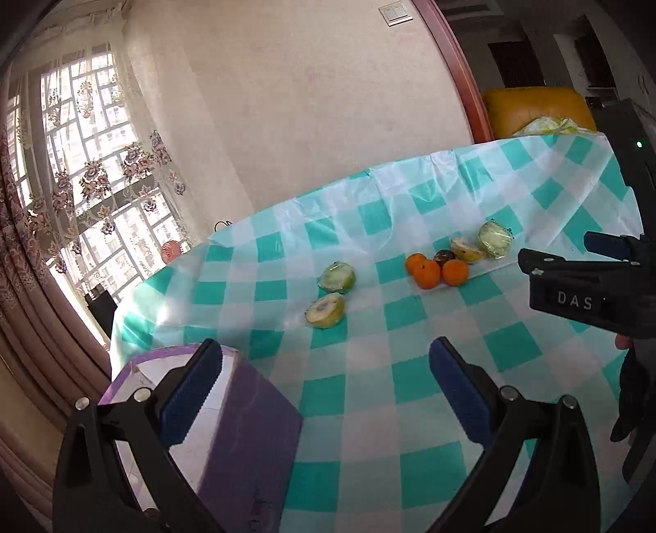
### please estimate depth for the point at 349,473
around 17.9 cm

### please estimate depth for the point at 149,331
around 32.9 cm

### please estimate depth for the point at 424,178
around 43.5 cm

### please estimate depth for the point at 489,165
around 37.9 cm

